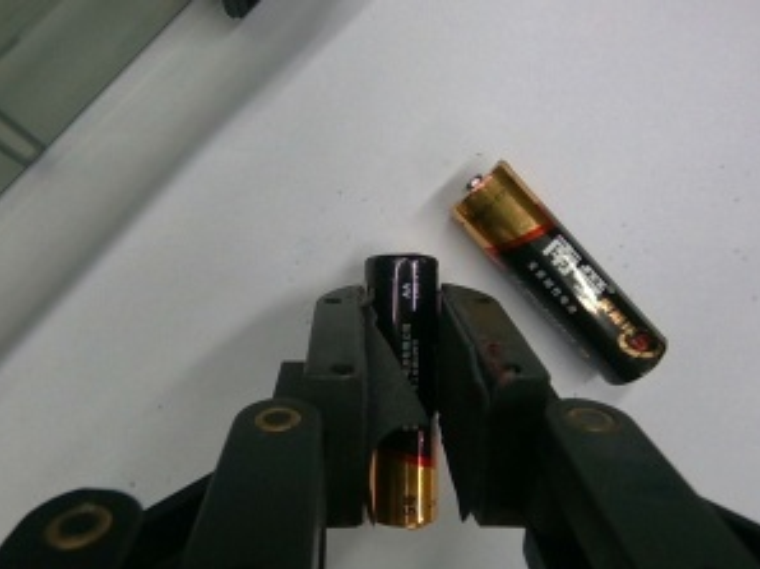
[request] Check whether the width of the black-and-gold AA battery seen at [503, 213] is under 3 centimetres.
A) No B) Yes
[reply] B) Yes
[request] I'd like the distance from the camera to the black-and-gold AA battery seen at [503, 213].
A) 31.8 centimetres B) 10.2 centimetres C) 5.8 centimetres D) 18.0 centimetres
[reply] B) 10.2 centimetres
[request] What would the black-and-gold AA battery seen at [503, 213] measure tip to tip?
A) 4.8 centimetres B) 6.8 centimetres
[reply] A) 4.8 centimetres
